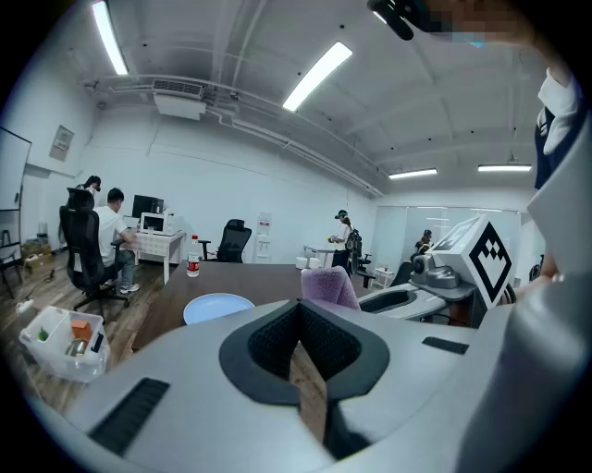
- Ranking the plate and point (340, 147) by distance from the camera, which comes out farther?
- That's point (340, 147).
